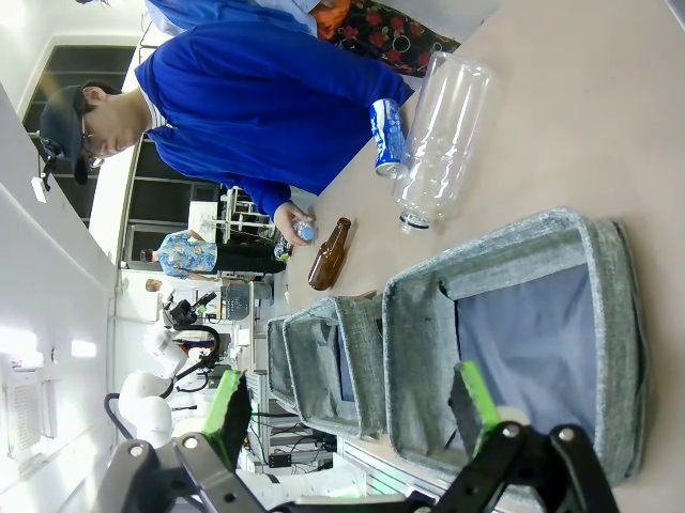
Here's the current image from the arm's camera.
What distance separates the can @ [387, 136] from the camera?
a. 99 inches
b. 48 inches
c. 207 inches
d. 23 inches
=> d.
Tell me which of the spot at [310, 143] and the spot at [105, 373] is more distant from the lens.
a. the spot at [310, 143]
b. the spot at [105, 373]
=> b.
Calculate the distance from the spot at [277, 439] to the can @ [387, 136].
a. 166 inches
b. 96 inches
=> b.
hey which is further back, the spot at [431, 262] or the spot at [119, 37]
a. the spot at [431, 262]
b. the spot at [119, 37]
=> b.
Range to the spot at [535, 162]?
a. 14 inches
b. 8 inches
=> a.
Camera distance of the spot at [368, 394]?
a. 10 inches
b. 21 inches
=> b.
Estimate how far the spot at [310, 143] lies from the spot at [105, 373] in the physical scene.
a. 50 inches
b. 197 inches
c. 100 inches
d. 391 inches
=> b.
